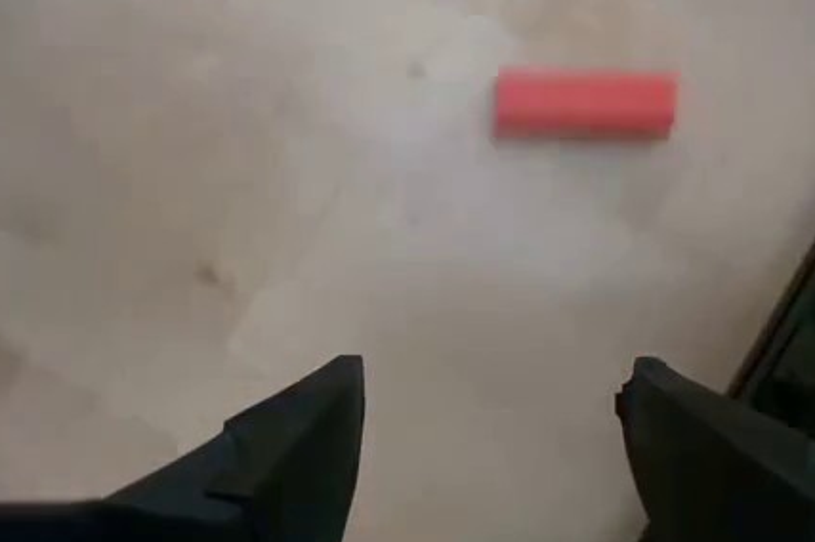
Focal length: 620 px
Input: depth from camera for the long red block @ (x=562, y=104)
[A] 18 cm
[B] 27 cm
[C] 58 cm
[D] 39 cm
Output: [B]
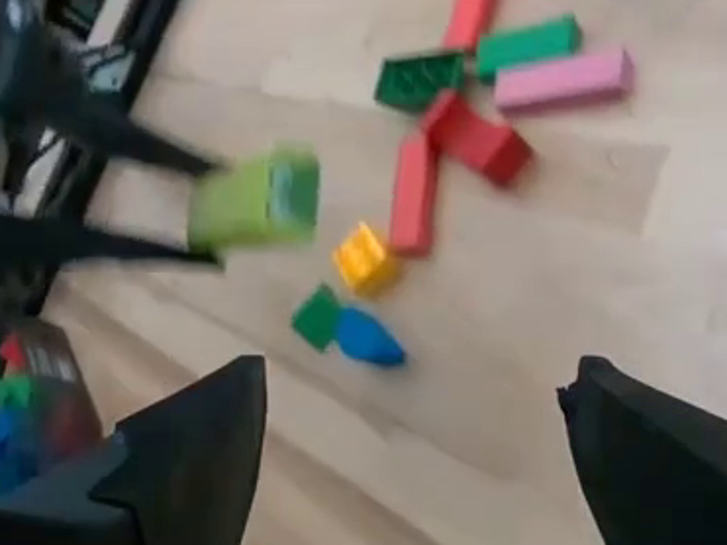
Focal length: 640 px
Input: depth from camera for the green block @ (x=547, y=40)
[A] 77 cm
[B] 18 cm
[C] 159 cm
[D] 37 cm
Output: [D]
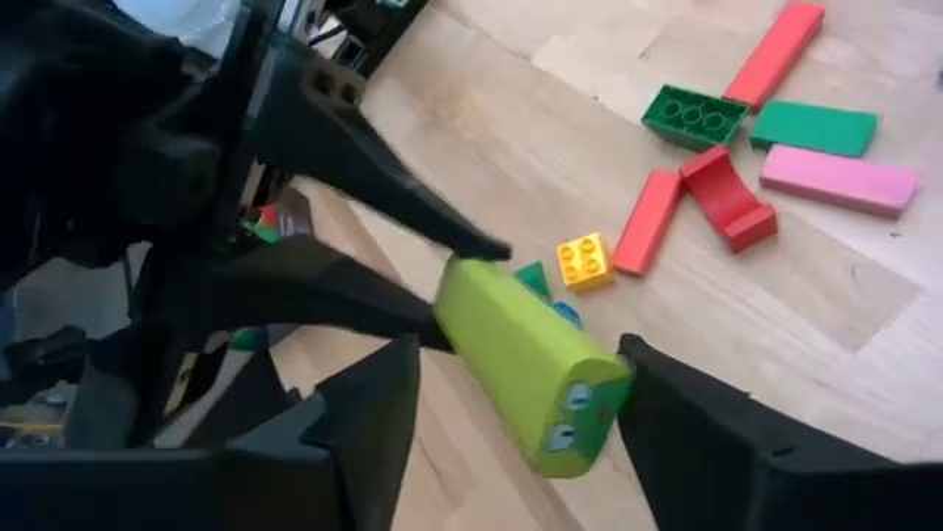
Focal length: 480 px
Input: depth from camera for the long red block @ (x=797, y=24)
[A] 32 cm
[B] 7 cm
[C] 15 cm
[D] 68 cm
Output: [A]
